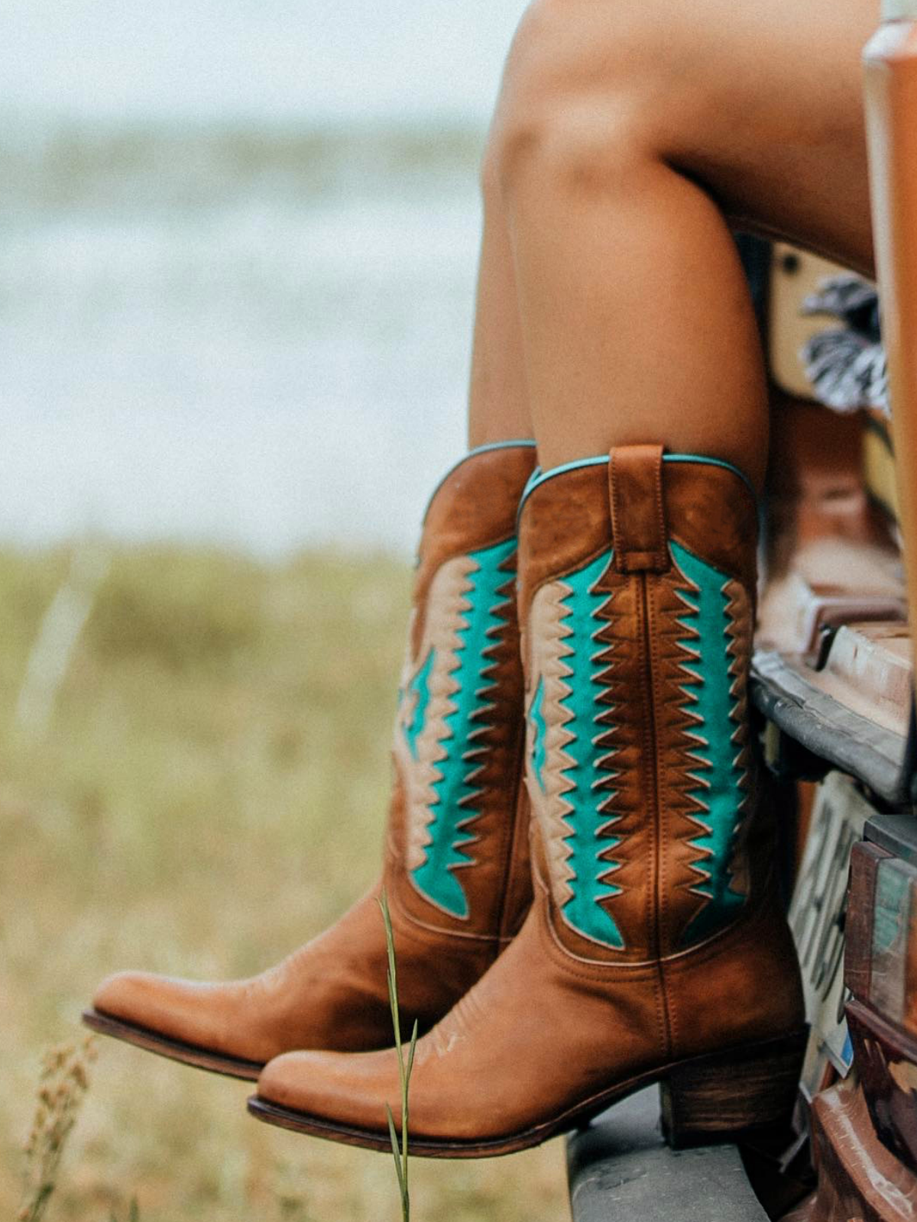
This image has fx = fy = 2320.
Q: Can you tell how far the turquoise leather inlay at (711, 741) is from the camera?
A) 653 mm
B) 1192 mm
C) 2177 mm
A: B)
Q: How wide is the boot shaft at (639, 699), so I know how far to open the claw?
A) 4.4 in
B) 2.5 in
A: A)
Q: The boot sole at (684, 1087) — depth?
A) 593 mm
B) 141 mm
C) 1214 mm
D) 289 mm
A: C)
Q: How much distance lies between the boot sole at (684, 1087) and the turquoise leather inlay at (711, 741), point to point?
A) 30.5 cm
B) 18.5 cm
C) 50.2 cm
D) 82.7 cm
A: B)
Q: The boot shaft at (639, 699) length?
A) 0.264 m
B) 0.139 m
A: A)
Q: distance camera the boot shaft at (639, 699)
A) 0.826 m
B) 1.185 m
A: B)
